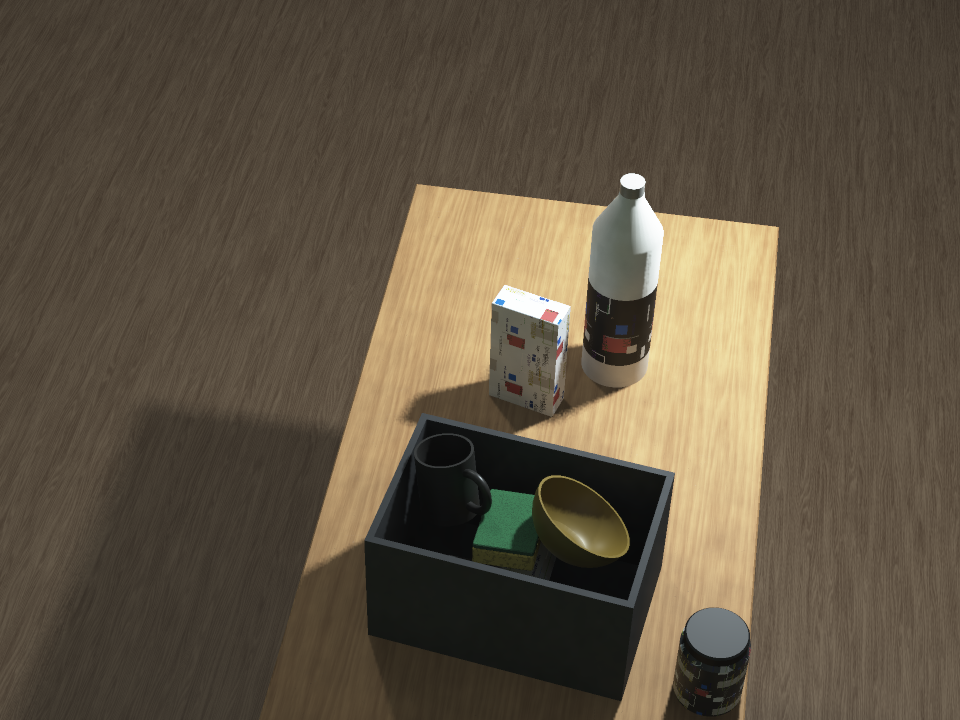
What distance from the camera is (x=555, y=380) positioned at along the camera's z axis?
7.556ft

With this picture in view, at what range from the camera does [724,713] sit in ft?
6.638

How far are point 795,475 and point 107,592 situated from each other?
1.237 meters

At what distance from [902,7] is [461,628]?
2.806 metres

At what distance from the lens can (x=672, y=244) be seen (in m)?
2.591

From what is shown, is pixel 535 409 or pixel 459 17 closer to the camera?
pixel 535 409

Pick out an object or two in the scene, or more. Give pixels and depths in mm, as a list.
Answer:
- box (528,350): 2284 mm
- mug (449,480): 2031 mm

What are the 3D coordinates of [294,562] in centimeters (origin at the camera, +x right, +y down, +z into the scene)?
(-32.0, 34.9, 314.6)

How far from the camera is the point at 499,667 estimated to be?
2.066m

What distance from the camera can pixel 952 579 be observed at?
3.148 meters

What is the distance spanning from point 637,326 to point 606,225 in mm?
157

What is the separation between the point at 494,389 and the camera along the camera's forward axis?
7.745 feet

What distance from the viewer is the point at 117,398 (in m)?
3.414

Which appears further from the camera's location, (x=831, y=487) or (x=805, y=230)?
(x=805, y=230)

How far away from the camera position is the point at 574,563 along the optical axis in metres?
1.988

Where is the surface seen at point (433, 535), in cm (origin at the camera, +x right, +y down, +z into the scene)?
(-5.6, 21.2, 220.1)

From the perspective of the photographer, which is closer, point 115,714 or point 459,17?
point 115,714

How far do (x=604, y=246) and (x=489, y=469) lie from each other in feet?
1.039
